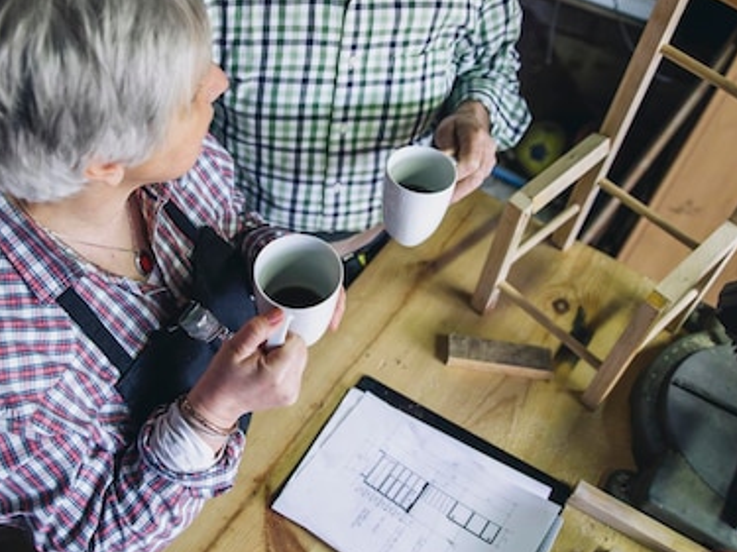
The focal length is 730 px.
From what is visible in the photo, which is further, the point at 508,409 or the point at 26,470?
the point at 508,409

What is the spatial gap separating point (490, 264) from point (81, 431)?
0.81 meters

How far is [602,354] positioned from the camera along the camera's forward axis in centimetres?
151

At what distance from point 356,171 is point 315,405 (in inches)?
23.6

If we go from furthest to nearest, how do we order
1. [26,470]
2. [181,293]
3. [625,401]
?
[625,401] > [181,293] > [26,470]

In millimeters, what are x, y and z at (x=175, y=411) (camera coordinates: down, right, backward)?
(195, -278, -1035)

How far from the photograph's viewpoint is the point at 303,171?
1.66m

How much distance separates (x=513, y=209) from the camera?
4.42 feet

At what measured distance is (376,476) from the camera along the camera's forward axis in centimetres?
127

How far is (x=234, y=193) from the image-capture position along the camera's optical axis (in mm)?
1511

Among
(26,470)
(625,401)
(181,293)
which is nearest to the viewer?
(26,470)

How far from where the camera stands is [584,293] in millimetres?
1619

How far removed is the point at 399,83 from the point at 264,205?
44 cm

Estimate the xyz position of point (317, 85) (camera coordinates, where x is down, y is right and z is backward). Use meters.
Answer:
(-0.41, -0.11, -1.53)

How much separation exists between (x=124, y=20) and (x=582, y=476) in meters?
1.07

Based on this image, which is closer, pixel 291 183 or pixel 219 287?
pixel 219 287

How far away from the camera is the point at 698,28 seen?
9.39ft

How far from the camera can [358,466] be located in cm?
128

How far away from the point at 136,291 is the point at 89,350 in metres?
0.13

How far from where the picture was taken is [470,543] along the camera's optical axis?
1.22m

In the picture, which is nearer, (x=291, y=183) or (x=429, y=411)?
(x=429, y=411)

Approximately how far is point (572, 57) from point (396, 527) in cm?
254

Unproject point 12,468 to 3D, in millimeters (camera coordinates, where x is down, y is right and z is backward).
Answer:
(267, -493, -979)
